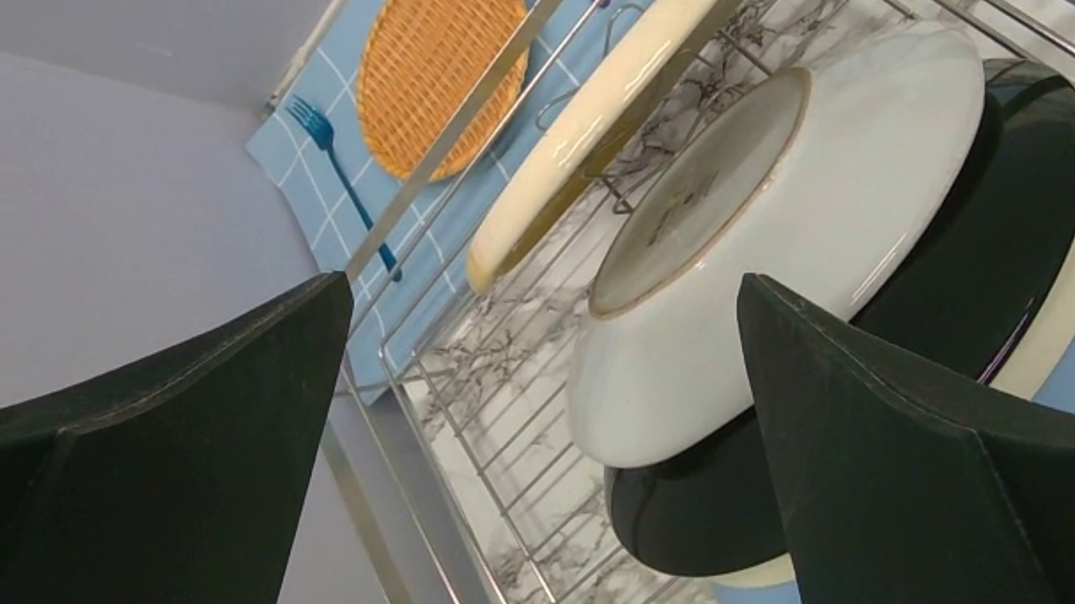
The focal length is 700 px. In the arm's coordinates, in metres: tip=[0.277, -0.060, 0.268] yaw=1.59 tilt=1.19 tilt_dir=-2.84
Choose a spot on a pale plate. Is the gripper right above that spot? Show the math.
Pale plate: pixel (820, 176)
Where the gripper would land: (701, 309)
Offset right in the image: about 0.037 m
Offset up in the image: about 0.038 m
Image right, in the arm's axes = (cos(yaw), sin(yaw)) = (cos(1.59), sin(1.59)) = (-0.019, 1.000)
Image up, in the arm's axes = (-sin(yaw), cos(yaw)) = (-1.000, -0.019)
Move = offset right * image right + offset up * image up = 0.037 * (-0.019, 1.000) + 0.038 * (-1.000, -0.019) = (-0.039, 0.036) m
Target = tip + move = (0.277, -0.060) + (-0.039, 0.036) = (0.238, -0.024) m
Distance to move = sqrt((-0.039)^2 + 0.036^2) = 0.053 m
Lined up (within 0.02 m)? 0.053 >= 0.02, so no
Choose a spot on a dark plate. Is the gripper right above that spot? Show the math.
Dark plate: pixel (695, 512)
Where the gripper would land: (701, 309)
Offset right in the image: about -0.006 m
Offset up in the image: about -0.059 m
Image right, in the arm's axes = (cos(yaw), sin(yaw)) = (cos(1.59), sin(1.59)) = (-0.019, 1.000)
Image up, in the arm's axes = (-sin(yaw), cos(yaw)) = (-1.000, -0.019)
Move = offset right * image right + offset up * image up = -0.006 * (-0.019, 1.000) + (-0.059) * (-1.000, -0.019) = (0.059, -0.005) m
Target = tip + move = (0.277, -0.060) + (0.059, -0.005) = (0.336, -0.065) m
Distance to move = sqrt(0.059^2 + (-0.005)^2) = 0.059 m
Lined up (within 0.02 m)? 0.059 >= 0.02, so no
